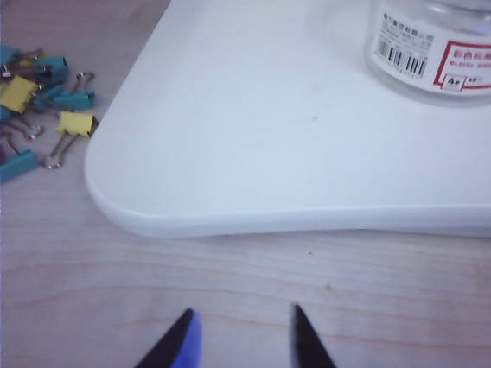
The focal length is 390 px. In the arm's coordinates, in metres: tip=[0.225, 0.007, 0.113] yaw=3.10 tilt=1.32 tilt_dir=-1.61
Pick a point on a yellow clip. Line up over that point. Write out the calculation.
Yellow clip: at (15, 96)
Spot straight below the gripper: below the picture
Offset right in the picture ≈ -0.178 m
Offset up in the picture ≈ 0.184 m
Picture right, in the arm's axes = (cos(yaw), sin(yaw)) = (cos(3.10), sin(3.10)) = (-0.999, 0.042)
Picture up, in the arm's axes = (-sin(yaw), cos(yaw)) = (-0.042, -0.999)
Move = offset right × picture right + offset up × picture up = -0.178 × (-0.999, 0.042) + 0.184 × (-0.042, -0.999) = (0.170, -0.191) m
New position = tip + move = (0.225, 0.007) + (0.170, -0.191) = (0.395, -0.184) m
Length of the move = √(0.170² + (-0.191)²) = 0.256 m
Lined up before the move (within 0.02 m)? 0.256 ≥ 0.02, so no
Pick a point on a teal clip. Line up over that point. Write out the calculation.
Teal clip: at (75, 99)
Spot straight below the gripper: below the picture
Offset right in the picture ≈ -0.142 m
Offset up in the picture ≈ 0.192 m
Picture right, in the arm's axes = (cos(yaw), sin(yaw)) = (cos(3.10), sin(3.10)) = (-0.999, 0.042)
Picture up, in the arm's axes = (-sin(yaw), cos(yaw)) = (-0.042, -0.999)
Move = offset right × picture right + offset up × picture up = -0.142 × (-0.999, 0.042) + 0.192 × (-0.042, -0.999) = (0.134, -0.198) m
New position = tip + move = (0.225, 0.007) + (0.134, -0.198) = (0.359, -0.191) m
Length of the move = √(0.134² + (-0.198)²) = 0.239 m
Lined up before the move (within 0.02 m)? 0.239 ≥ 0.02, so no
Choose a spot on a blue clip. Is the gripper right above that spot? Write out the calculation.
Blue clip: at (54, 76)
Spot straight below the gripper: below the picture
Offset right in the picture ≈ -0.164 m
Offset up in the picture ≈ 0.214 m
Picture right, in the arm's axes = (cos(yaw), sin(yaw)) = (cos(3.10), sin(3.10)) = (-0.999, 0.042)
Picture up, in the arm's axes = (-sin(yaw), cos(yaw)) = (-0.042, -0.999)
Move = offset right × picture right + offset up × picture up = -0.164 × (-0.999, 0.042) + 0.214 × (-0.042, -0.999) = (0.155, -0.221) m
New position = tip + move = (0.225, 0.007) + (0.155, -0.221) = (0.380, -0.214) m
Length of the move = √(0.155² + (-0.221)²) = 0.270 m
Lined up (within 0.02 m)? 0.270 ≥ 0.02, so no
